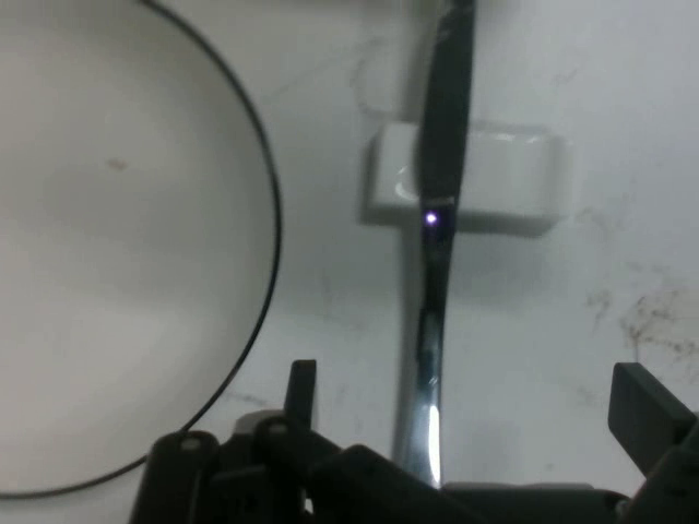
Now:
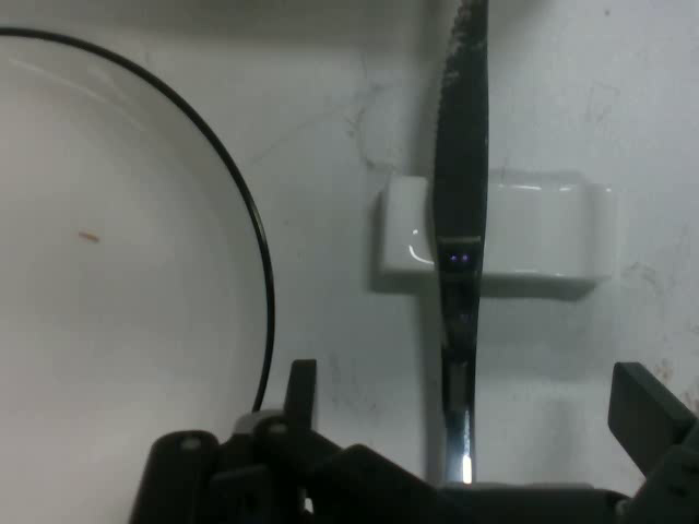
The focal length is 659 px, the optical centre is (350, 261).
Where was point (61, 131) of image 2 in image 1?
[90, 65]
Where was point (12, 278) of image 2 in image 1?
[44, 195]
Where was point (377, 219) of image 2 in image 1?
[370, 160]
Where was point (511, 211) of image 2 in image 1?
[487, 157]
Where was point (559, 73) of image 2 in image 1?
[536, 38]
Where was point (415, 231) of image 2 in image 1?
[403, 170]
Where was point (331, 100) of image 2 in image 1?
[334, 51]
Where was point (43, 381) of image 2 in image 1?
[72, 286]
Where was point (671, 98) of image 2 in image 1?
[630, 66]
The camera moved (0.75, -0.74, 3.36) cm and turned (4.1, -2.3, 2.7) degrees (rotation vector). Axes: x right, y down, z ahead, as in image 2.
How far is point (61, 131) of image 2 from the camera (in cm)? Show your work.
Same point in image 1: (90, 65)
Lens distortion: small
With the camera's turn undone = (90, 65) rotated by (-4.1, 2.3, -2.7) degrees = (117, 129)
Shift in x = 117 - 61 = 56 px
Pixels from centre = 117 - 350 = -233 px
Depth = (focal length · move right - pixels from centre · move ahead) / shift = (659 · 0.75 - (-233) · 3.36) / 56 = (494.25 - (-782.88)) / 56 = 1277.13 / 56 = 22.8 cm
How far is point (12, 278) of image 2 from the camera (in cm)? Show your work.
Same point in image 1: (44, 195)
Lens distortion: small
With the camera's turn undone = (44, 195) rotated by (-4.1, 2.3, -2.7) degrees = (75, 257)
Shift in x = 75 - 12 = 63 px
Pixels from centre = 75 - 350 = -275 px
Depth = (focal length · move right - pixels from centre · move ahead) / shift = (659 · 0.75 - (-275) · 3.36) / 63 = (494.25 - (-924)) / 63 = 1418.25 / 63 = 22.5 cm
